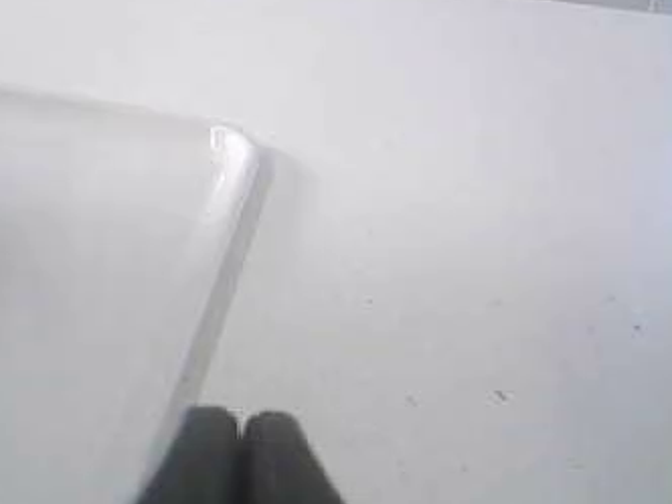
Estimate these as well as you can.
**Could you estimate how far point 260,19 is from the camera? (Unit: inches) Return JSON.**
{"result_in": 24.6}

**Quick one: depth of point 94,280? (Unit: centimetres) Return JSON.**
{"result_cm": 39.3}

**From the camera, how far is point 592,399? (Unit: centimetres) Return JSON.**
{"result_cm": 36.3}

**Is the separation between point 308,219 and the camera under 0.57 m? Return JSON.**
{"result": true}

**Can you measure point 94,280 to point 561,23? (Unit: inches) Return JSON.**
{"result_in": 15.4}

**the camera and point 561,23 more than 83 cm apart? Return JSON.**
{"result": false}

